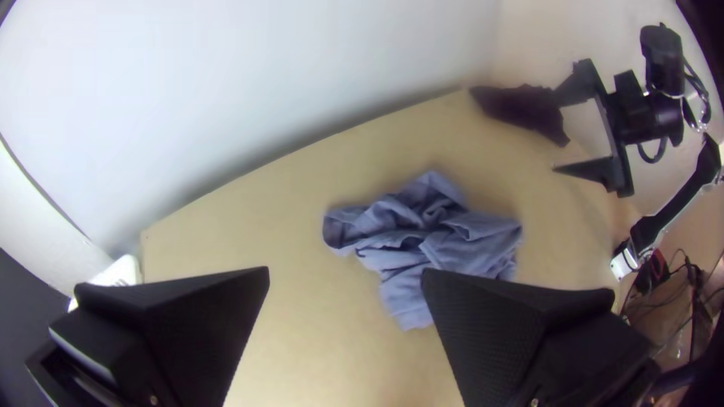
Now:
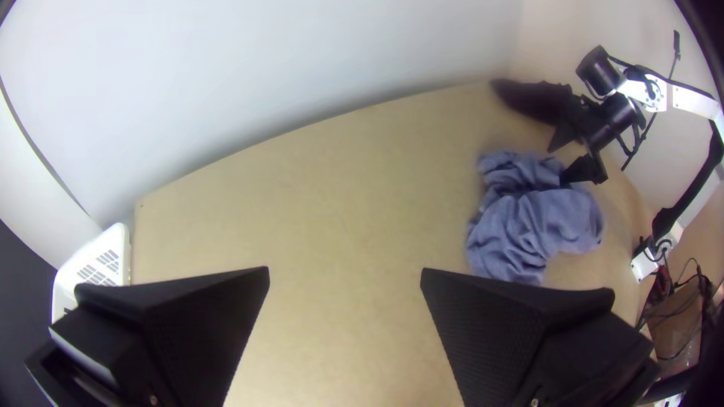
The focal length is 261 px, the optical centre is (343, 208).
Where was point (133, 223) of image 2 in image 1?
[141, 254]
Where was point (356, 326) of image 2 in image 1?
[347, 338]
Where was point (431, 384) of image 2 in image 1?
[414, 385]
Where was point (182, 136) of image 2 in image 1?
[178, 163]
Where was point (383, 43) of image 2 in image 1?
[364, 59]
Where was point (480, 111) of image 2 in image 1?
[460, 124]
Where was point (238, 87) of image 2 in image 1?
[228, 114]
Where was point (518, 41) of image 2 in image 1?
[501, 42]
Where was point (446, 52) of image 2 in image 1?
[427, 61]
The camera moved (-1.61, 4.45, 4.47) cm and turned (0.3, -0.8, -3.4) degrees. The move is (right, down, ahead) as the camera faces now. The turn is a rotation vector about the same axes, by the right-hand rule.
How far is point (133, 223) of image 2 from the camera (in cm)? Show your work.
In image 1: (141, 254)
Lens distortion: too large to triangulate
Depth by eye ≈ 43.5 cm
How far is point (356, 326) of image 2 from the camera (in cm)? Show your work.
In image 1: (347, 338)
Lens distortion: too large to triangulate
Depth by eye ≈ 30.4 cm
